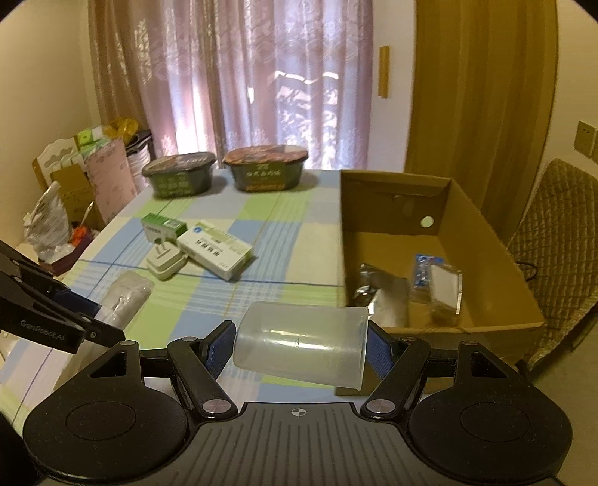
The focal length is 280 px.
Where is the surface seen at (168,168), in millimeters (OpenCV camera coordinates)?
(-327, -232, 646)

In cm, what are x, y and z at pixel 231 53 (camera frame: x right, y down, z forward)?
(-36.2, -113.3, 123.1)

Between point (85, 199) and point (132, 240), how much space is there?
33.13 inches

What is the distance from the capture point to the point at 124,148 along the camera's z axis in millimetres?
1285

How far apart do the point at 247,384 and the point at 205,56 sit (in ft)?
5.302

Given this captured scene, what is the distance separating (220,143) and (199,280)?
1349 mm

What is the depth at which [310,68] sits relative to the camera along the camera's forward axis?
1.274m

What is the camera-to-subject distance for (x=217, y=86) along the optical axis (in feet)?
4.388

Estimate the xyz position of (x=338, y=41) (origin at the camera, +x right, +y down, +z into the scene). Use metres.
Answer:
(0.217, -1.134, 1.143)

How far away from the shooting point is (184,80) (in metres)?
1.312

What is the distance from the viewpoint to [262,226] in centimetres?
57.4

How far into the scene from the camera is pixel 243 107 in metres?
1.440

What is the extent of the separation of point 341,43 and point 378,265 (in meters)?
1.327

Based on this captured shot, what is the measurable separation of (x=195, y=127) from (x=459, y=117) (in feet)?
4.699

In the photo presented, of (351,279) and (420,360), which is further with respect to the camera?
(351,279)

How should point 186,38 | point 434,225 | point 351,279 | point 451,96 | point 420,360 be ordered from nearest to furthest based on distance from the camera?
point 420,360 < point 351,279 < point 434,225 < point 451,96 < point 186,38

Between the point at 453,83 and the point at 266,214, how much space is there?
2.003 feet

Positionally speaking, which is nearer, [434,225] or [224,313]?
[224,313]

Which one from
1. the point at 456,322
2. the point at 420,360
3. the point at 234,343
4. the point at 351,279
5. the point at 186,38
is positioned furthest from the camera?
the point at 186,38

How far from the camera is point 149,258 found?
1.514 ft

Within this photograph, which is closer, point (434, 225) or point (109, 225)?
point (434, 225)

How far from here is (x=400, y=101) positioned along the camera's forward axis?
0.742 meters

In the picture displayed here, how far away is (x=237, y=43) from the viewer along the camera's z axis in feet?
3.916
